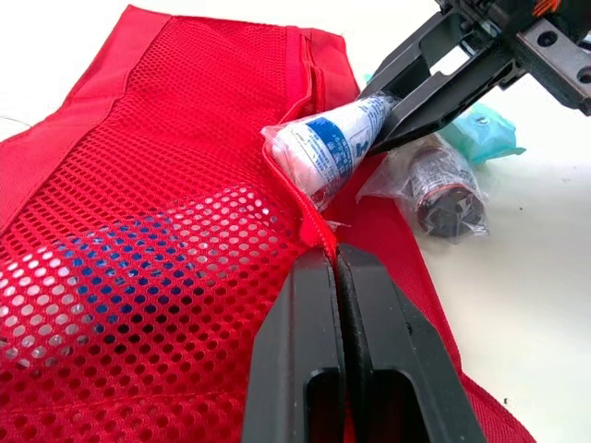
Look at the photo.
**For the surface at (322, 64) and the surface at (320, 307), which is farther from the camera?**
The surface at (322, 64).

**Find the distance between the surface at (203, 140) and the camera.**
Around 0.161 meters.

**How far does the camera sit from the surface at (38, 395)?**
Around 0.082 meters.

**If you stretched a string from the surface at (322, 64) straight to the surface at (298, 183), how long would it be?**
Around 0.131 meters.

**Is the surface at (412, 341) farther from the camera than the surface at (298, 183)?**
No.

**What distance separates the surface at (103, 367) from the camera?**
Around 0.086 meters.

